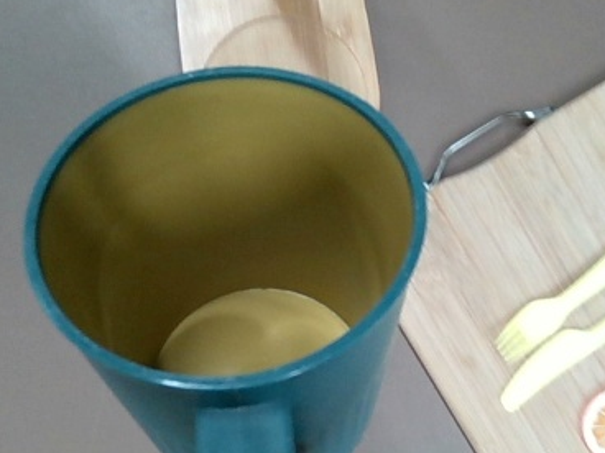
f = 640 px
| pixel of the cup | (221, 268) |
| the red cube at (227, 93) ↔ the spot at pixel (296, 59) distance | Not in frame |
